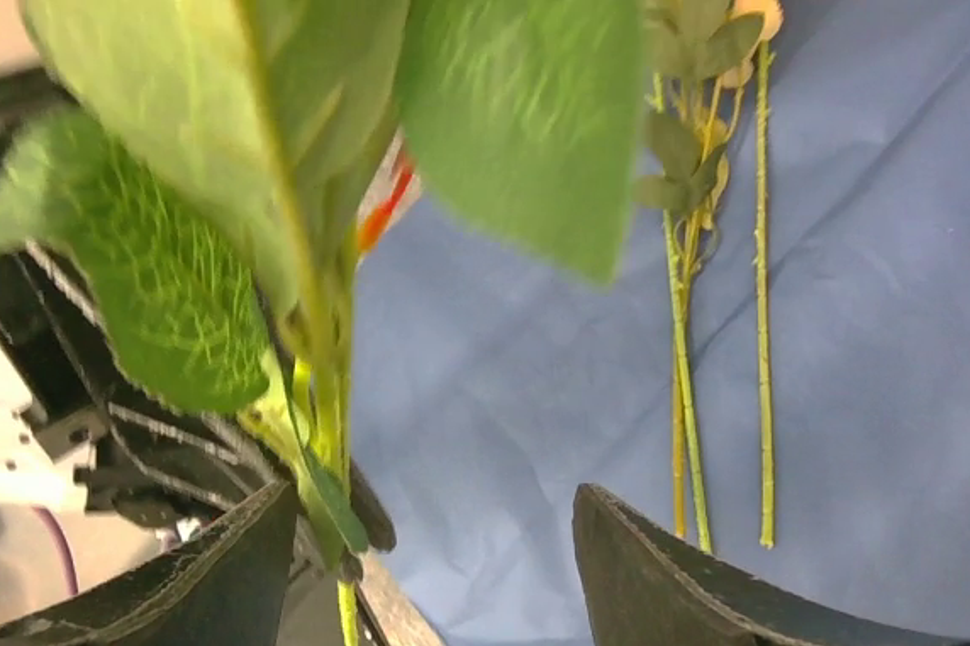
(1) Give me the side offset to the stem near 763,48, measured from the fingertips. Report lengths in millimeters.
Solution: 205 mm right.
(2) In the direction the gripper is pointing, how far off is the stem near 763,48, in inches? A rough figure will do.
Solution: 14 in.
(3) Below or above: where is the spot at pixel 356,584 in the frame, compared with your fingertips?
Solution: Below.
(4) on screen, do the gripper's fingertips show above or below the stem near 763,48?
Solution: Below.
